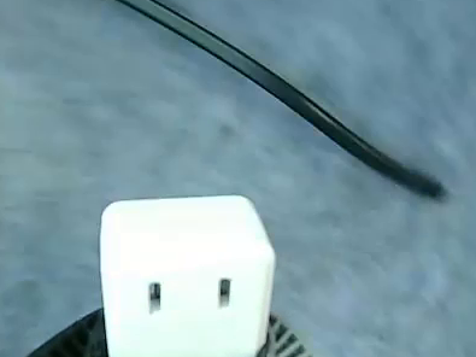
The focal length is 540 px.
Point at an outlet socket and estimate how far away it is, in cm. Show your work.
Location: (187, 275)
Endpoints: (105, 321), (268, 313)
Size in the image = √((268 − 105)² + (321 − 313)²) = 163 px
Physical size ≈ 3.4 cm
Distance = focal length × physical size / size in the image = 540 × 3.4 / 163 = 11.3 cm
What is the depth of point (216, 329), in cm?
11.5
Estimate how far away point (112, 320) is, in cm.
11.4
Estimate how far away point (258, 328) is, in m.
0.115
